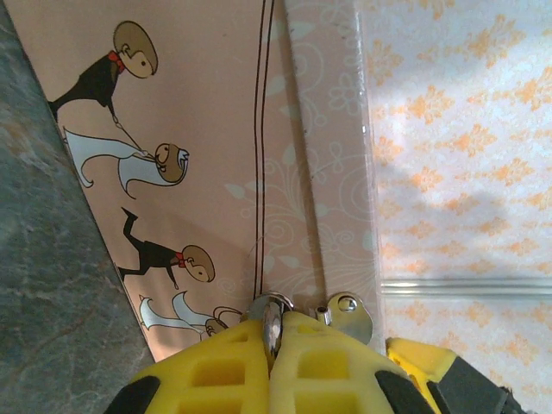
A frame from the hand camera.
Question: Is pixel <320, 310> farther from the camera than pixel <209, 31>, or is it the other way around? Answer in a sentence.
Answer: Pixel <320, 310> is further away.

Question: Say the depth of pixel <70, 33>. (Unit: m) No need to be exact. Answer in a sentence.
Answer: I'd estimate 0.08 metres.

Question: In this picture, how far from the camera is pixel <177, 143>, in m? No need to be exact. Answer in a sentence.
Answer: It's about 0.09 metres away.

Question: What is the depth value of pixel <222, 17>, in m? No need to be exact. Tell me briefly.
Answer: Around 0.08 metres.

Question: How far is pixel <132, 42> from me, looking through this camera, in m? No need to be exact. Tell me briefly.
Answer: Roughly 0.08 metres from the viewpoint.

